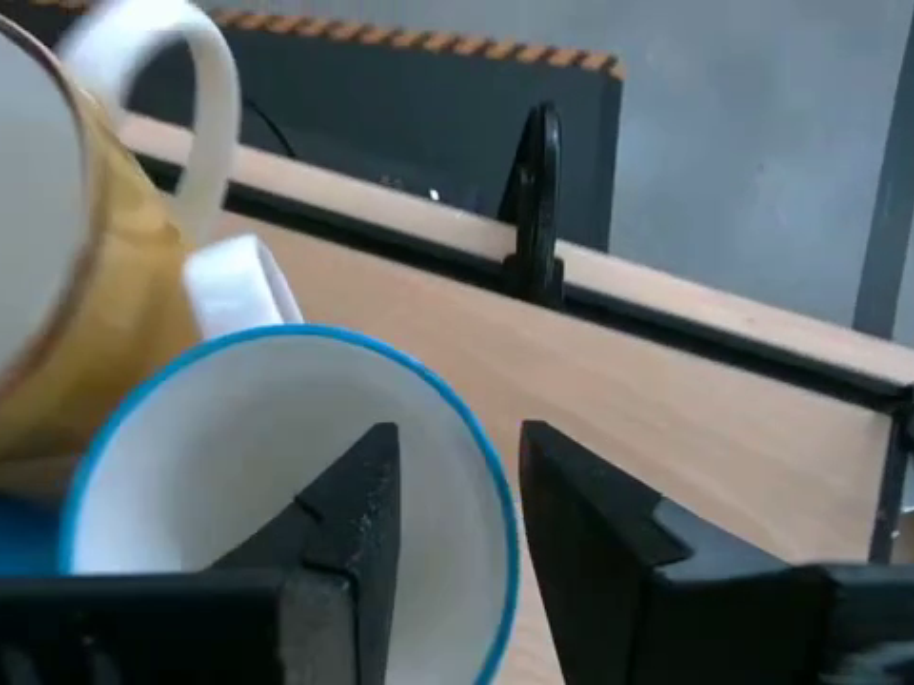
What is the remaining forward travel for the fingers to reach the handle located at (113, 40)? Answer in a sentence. Ignoring sideways offset, the handle located at (113, 40) is ahead of the fingertips along the gripper's pointing direction by 7 centimeters.
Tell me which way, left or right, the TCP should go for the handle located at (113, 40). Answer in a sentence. With respect to the fingers, the handle located at (113, 40) is located on the left.
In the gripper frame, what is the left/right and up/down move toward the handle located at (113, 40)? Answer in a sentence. The in-plane displacement from the gripper axis to the handle located at (113, 40) amounts to 8 centimeters to the left and 7 centimeters up.
